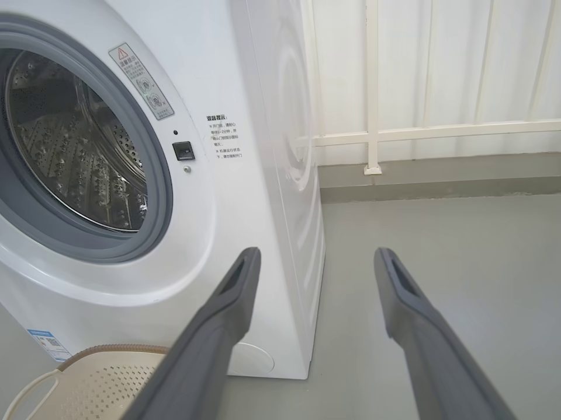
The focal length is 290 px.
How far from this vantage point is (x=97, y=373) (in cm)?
53.8

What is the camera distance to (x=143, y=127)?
0.34 metres

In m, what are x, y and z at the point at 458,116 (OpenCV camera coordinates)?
(0.657, -0.346, 1.007)

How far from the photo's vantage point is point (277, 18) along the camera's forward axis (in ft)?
1.19

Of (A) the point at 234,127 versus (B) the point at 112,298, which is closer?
(A) the point at 234,127

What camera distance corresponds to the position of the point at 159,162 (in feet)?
1.18

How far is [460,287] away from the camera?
64.6cm

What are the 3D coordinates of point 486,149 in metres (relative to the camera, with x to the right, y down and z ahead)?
(0.848, -0.250, 1.110)

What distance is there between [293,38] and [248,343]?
501mm

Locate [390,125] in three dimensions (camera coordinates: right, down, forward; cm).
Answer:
(42.3, -32.9, 108.0)

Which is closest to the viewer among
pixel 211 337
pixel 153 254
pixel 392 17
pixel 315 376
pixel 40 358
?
pixel 211 337

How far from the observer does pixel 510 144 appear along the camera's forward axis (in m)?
1.08

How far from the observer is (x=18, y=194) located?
1.559ft

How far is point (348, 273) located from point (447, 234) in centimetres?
34.1

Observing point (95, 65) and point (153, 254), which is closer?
point (95, 65)

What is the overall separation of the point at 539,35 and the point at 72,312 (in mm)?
1441

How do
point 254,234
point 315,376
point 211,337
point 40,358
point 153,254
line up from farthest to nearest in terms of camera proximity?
point 40,358, point 315,376, point 153,254, point 254,234, point 211,337

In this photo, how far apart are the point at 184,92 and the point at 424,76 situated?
0.97 metres

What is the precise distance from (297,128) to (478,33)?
0.85 meters

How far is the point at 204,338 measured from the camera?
0.218ft

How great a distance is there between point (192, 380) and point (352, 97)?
1125 millimetres

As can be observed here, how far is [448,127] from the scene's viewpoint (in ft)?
3.23

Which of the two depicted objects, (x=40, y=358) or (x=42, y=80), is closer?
(x=42, y=80)
